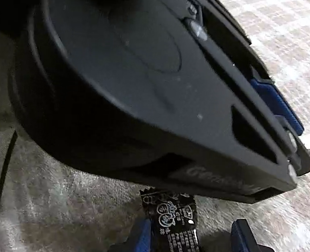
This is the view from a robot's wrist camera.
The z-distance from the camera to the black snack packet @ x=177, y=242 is 11.0 cm.
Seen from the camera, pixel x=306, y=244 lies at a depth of 10.3 cm.
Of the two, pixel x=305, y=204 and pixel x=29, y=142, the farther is pixel x=29, y=142.
